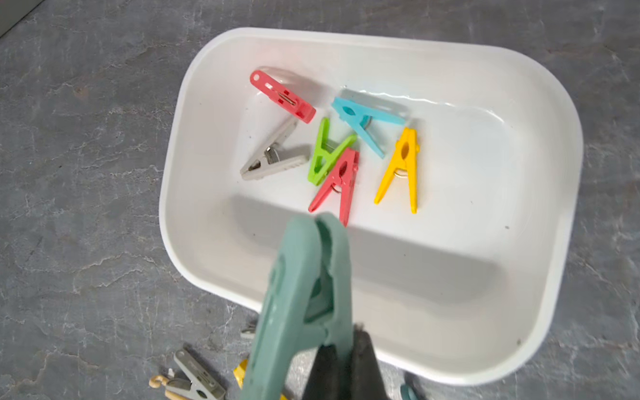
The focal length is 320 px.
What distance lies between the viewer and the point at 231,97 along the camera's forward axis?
252 millimetres

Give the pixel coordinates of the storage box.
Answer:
[535, 211]

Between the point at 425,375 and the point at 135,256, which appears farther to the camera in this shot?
the point at 135,256

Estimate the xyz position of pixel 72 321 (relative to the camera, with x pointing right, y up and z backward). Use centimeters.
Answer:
(-26.0, -11.8, -37.1)

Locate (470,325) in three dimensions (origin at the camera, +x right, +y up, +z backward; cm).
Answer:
(9.6, -7.3, -20.7)

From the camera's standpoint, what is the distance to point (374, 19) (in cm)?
24.4

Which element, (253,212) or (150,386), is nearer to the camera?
(253,212)

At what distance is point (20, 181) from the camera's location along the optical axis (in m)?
0.406

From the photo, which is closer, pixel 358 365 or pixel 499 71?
pixel 358 365

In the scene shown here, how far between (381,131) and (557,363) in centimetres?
18.0

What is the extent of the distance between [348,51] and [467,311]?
0.174 m

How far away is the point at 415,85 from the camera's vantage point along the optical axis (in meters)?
0.213

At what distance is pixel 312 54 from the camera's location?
210 millimetres

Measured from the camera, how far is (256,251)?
0.275m

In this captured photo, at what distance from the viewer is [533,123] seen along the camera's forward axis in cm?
18.3

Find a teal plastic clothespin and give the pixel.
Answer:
(300, 315)

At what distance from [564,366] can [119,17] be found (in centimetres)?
48.4

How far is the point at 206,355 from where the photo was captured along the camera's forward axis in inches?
12.08

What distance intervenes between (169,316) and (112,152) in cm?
16.8
